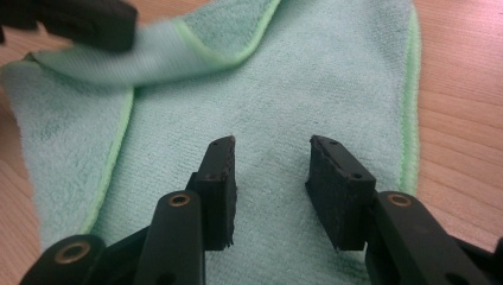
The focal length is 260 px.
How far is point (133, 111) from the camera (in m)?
0.150
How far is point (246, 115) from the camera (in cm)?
13.4
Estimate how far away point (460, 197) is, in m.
0.098
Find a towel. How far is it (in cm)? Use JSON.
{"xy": [267, 71], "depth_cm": 15.0}
